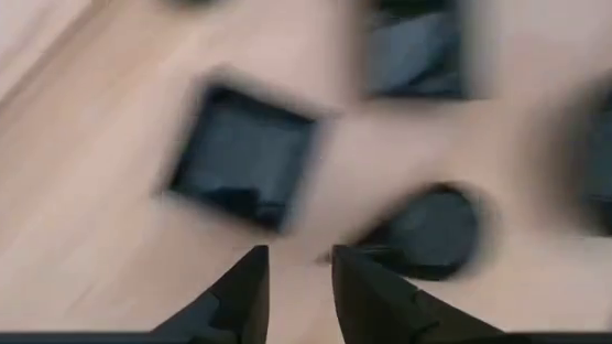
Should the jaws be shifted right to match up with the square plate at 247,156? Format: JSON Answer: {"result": false}
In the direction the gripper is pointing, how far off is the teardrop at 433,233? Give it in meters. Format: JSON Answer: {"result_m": 0.070}
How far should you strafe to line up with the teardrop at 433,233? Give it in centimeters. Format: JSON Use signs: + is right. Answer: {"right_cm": 7.3}
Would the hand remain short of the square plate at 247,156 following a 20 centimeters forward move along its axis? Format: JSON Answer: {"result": false}
